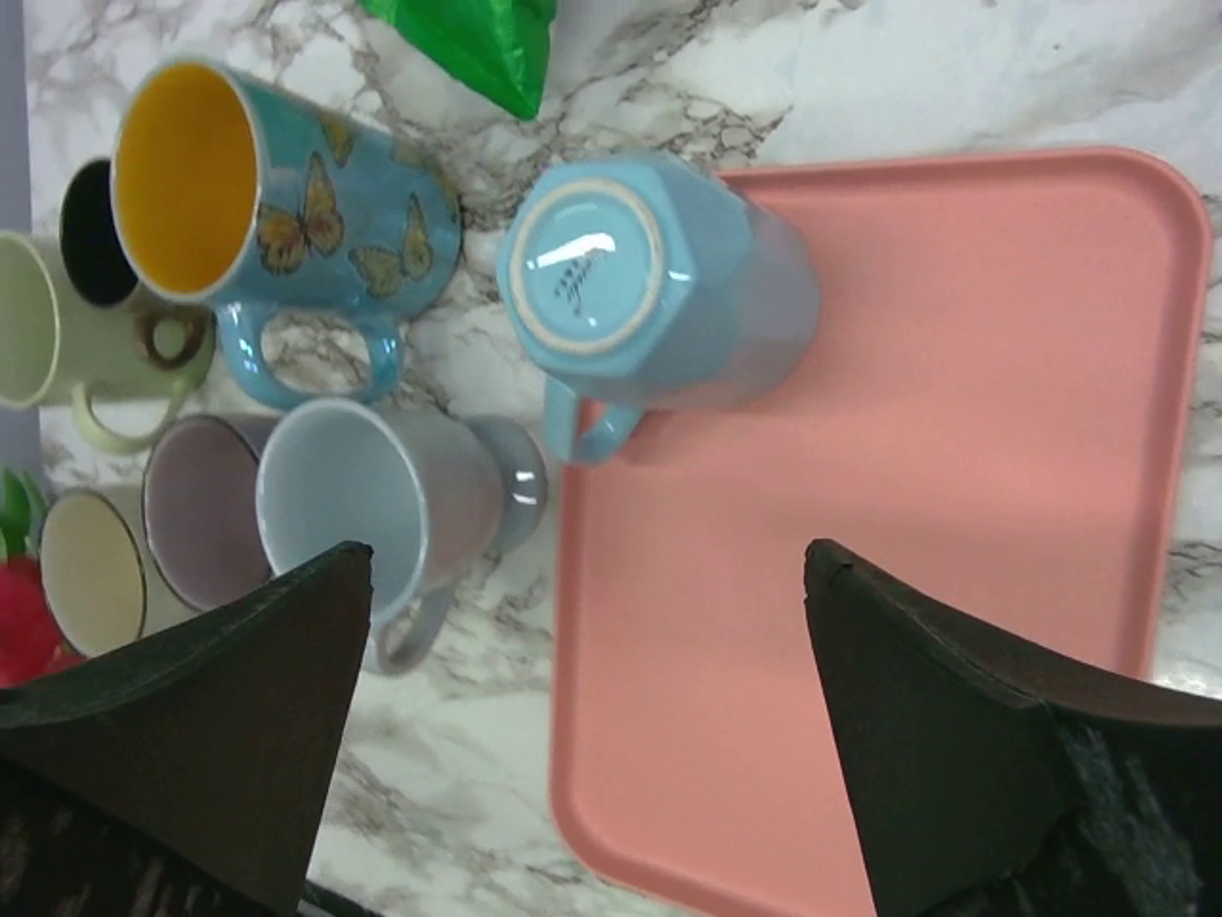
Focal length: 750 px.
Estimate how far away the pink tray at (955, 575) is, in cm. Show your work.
Real size ≈ 22.3 cm
Edge pixels: (562, 482), (1165, 567)
Size in the image = √((1165 - 562)² + (567 - 482)²) = 609 px
Distance from the camera = focal length · real size / size in the image = 750 · 22.3 / 609 = 27.5 cm
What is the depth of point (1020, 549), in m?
0.261
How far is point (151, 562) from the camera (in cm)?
34.6
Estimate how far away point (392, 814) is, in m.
0.410
